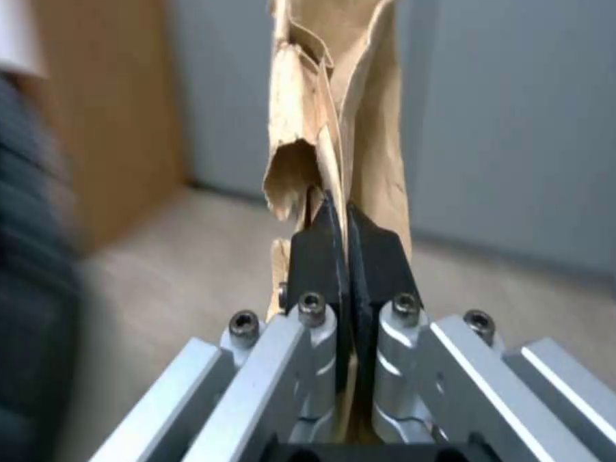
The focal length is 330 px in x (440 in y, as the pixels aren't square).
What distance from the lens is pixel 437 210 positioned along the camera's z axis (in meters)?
0.644

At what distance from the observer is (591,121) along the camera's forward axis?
50.6cm

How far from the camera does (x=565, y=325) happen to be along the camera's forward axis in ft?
1.685

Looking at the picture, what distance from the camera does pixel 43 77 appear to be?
0.510 m

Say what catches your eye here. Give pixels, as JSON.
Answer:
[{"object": "bag", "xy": [333, 89]}]

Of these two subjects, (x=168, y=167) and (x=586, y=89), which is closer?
(x=586, y=89)

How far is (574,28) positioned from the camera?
47.9 centimetres

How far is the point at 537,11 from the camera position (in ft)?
1.611

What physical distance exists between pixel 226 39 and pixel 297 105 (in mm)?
646

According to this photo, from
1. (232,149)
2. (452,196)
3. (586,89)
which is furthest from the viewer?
(232,149)

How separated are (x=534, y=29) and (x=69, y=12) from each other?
72.9 centimetres

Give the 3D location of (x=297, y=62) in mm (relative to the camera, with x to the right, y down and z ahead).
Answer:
(-5, -56, 147)

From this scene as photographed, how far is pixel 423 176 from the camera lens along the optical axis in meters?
0.633

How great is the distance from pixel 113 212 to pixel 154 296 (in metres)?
0.185

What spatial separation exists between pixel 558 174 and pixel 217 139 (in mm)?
691

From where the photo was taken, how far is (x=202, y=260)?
0.651 metres

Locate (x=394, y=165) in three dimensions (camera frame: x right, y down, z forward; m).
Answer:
(0.041, -0.023, 0.155)

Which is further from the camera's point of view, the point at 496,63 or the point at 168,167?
the point at 168,167
